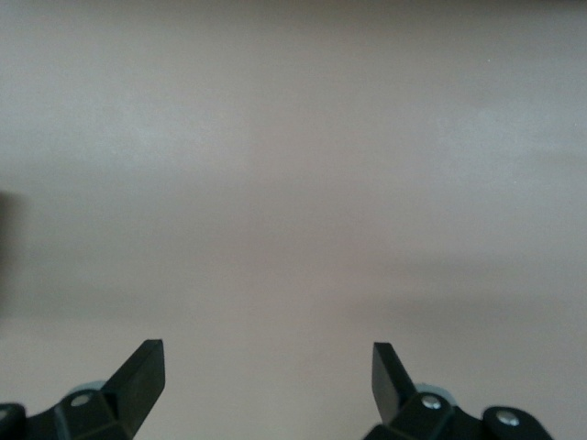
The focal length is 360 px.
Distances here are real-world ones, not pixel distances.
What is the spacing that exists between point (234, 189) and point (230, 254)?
10.6 centimetres

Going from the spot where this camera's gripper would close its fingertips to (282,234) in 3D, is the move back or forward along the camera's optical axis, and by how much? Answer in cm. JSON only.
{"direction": "forward", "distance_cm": 41.1}

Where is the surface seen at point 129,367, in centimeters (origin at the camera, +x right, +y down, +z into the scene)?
(-5.9, 5.2, 12.5)

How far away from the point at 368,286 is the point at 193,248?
0.958 ft

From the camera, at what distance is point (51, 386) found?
0.598m

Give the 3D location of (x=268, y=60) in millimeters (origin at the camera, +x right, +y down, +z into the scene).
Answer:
(-43, -251, 552)

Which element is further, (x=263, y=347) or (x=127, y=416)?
(x=263, y=347)

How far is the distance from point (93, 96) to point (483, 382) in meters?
0.793

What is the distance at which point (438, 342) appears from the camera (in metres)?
0.587

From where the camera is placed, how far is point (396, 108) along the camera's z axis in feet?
1.826

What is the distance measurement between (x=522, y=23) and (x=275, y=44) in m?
0.383

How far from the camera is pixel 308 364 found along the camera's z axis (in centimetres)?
59.1

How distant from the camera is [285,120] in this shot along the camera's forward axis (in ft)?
1.835

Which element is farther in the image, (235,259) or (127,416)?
(235,259)

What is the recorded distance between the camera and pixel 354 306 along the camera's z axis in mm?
583

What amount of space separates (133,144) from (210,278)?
0.813 ft

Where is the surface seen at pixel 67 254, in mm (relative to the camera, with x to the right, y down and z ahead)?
(-376, 54, 580)

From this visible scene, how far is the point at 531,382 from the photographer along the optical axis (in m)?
0.591

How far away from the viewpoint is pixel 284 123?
22.04 inches

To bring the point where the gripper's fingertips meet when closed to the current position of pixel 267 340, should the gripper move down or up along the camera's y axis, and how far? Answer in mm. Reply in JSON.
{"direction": "down", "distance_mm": 138}

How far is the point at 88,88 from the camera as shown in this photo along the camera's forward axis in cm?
55.7

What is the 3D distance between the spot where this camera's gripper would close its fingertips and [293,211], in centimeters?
41.5

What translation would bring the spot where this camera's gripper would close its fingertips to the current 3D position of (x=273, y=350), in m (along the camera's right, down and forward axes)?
(-0.026, 0.156, 0.426)

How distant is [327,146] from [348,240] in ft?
0.507
